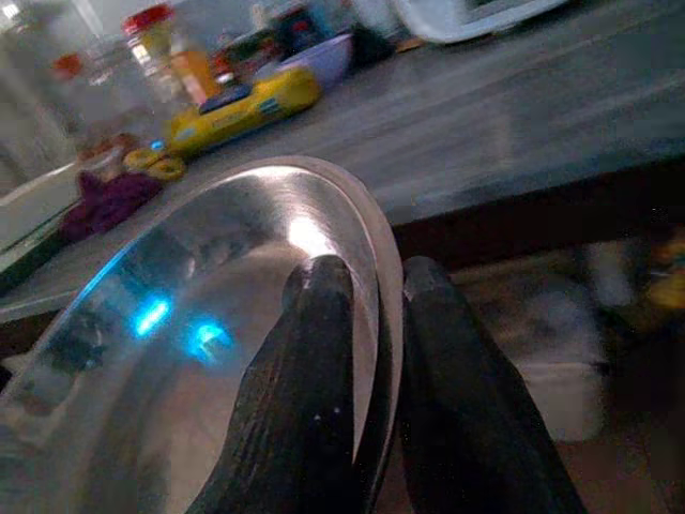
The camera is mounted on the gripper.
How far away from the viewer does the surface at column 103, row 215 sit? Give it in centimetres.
57.2 centimetres or so.
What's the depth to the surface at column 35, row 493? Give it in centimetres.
The surface at column 35, row 493 sits about 15.4 centimetres away.
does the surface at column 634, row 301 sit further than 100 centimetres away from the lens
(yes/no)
no
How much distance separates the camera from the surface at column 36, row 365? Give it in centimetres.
The depth is 17.3 centimetres.
